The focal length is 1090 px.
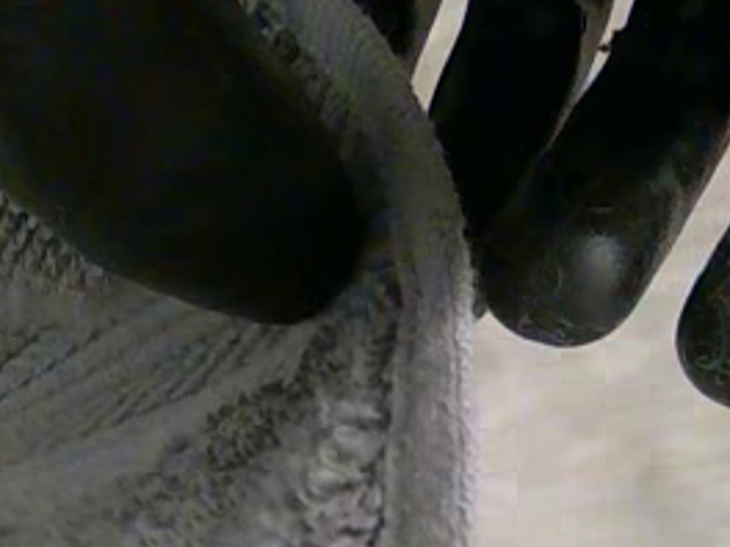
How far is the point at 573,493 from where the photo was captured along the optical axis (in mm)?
689

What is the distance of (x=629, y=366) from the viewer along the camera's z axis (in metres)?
0.67

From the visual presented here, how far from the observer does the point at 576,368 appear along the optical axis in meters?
0.69

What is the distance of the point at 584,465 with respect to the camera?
2.249 feet

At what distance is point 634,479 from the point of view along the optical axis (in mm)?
669

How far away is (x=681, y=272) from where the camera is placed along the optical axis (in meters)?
0.66

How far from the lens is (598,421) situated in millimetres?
682

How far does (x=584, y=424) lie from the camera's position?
27.01 inches
